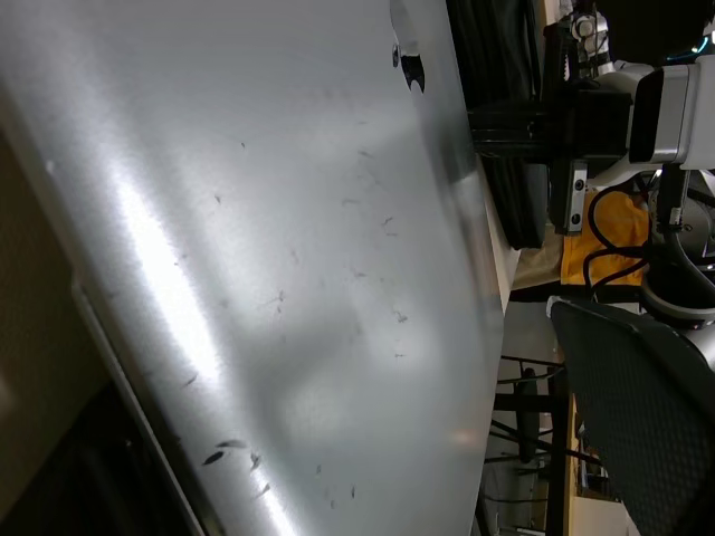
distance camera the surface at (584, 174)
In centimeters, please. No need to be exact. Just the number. 23
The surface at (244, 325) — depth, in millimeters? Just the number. 69
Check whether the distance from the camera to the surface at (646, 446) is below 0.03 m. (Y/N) N
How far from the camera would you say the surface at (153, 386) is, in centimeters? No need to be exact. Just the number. 6
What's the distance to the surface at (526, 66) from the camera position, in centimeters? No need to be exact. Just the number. 35
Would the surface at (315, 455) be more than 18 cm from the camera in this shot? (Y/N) N
